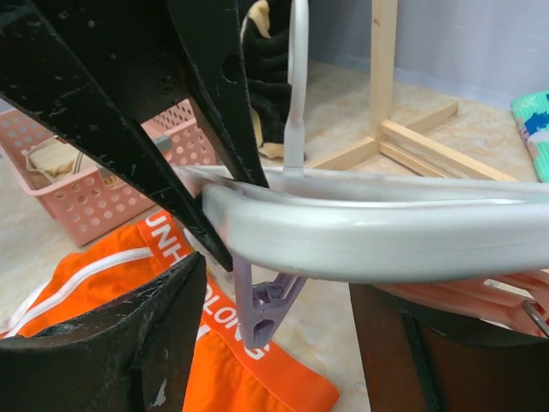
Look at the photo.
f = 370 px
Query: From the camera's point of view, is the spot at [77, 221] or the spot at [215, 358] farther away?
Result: spot at [77, 221]
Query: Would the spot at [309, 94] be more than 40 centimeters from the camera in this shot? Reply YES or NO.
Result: YES.
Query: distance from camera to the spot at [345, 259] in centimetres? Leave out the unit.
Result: 7.5
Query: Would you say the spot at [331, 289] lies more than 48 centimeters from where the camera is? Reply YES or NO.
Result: NO.
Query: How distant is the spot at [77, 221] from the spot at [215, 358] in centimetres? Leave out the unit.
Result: 22.3
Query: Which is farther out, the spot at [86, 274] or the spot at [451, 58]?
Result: spot at [451, 58]
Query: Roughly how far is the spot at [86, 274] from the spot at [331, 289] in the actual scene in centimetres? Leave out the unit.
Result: 20.7
